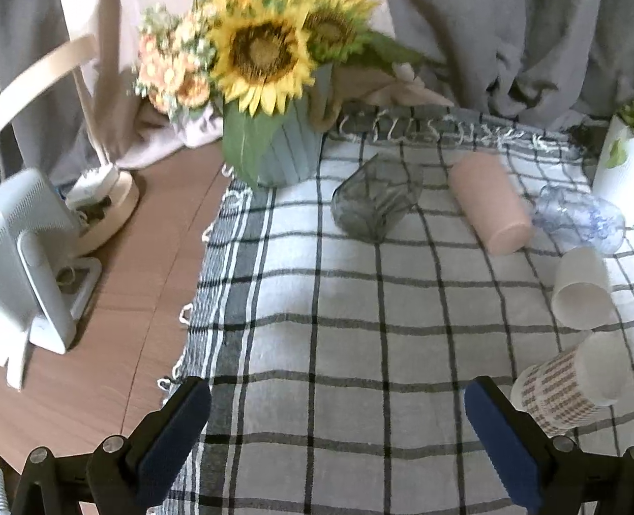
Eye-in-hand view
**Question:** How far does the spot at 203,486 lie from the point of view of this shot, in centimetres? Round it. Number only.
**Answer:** 19

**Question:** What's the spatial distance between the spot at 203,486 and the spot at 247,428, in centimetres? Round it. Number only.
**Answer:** 6

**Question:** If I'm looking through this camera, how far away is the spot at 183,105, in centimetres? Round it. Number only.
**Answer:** 23

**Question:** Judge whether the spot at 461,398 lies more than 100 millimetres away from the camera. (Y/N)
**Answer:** Y.

